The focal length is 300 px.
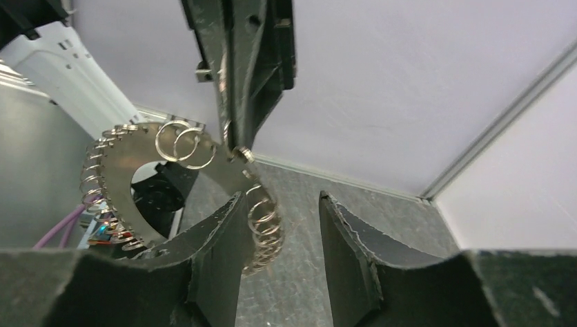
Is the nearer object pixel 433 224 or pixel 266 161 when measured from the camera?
pixel 266 161

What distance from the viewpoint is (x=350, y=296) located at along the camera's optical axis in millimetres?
71

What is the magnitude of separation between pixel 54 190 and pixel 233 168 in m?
0.451

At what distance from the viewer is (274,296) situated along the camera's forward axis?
49.0 centimetres

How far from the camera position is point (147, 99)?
0.690 m

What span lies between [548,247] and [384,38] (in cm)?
56.2

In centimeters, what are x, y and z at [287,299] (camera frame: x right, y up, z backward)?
(-0.2, -22.5, -49.5)

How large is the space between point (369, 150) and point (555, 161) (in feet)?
1.323

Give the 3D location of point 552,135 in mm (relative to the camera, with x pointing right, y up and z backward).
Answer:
(594, 64, -671)

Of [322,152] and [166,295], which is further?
[322,152]

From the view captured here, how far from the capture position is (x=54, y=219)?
43.7 centimetres

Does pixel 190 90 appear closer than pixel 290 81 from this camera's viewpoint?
No

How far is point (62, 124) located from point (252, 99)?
0.563 meters

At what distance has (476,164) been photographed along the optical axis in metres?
0.831

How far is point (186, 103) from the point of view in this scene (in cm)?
70.3

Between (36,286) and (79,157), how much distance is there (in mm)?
609

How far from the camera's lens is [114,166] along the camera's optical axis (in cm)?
18.2

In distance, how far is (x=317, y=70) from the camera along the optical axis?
0.666m

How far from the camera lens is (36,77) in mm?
314

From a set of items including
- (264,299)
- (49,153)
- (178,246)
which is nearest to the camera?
(178,246)

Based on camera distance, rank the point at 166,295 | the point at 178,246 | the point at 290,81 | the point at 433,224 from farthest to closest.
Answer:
1. the point at 433,224
2. the point at 290,81
3. the point at 178,246
4. the point at 166,295

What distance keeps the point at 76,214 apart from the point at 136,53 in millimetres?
352

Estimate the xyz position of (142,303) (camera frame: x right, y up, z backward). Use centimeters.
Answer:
(-2.2, -2.1, -4.4)
